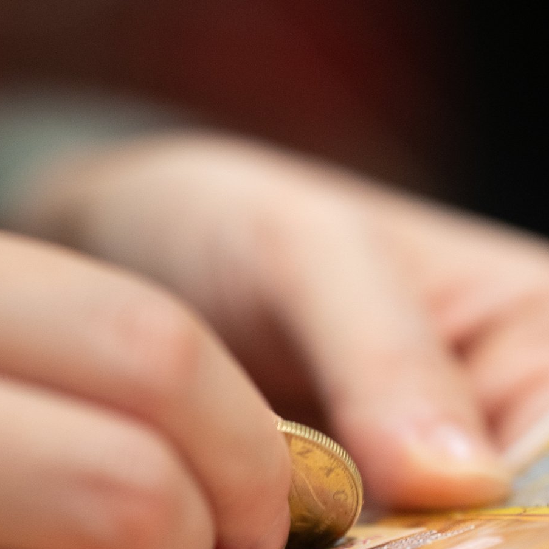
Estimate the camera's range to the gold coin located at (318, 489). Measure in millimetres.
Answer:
about 165 millimetres
